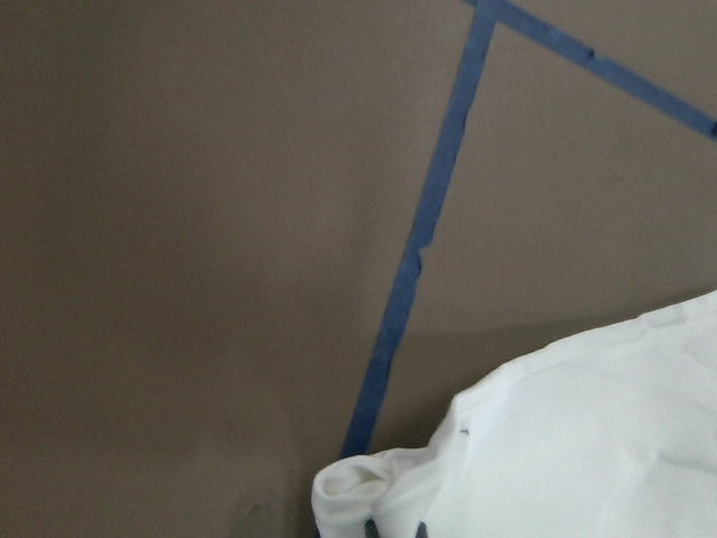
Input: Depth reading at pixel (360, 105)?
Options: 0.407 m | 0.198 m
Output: 0.198 m
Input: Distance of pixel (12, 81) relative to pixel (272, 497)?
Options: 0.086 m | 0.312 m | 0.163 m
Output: 0.163 m
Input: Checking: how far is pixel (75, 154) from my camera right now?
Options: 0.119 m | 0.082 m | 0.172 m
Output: 0.172 m
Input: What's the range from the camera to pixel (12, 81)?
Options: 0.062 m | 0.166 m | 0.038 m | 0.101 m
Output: 0.166 m
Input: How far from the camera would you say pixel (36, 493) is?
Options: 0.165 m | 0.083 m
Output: 0.165 m
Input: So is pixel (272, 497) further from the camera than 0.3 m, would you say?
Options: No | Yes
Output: No
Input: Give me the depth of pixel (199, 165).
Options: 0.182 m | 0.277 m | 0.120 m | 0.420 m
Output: 0.182 m
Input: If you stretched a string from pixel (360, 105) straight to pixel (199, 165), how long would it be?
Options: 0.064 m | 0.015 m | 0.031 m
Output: 0.064 m
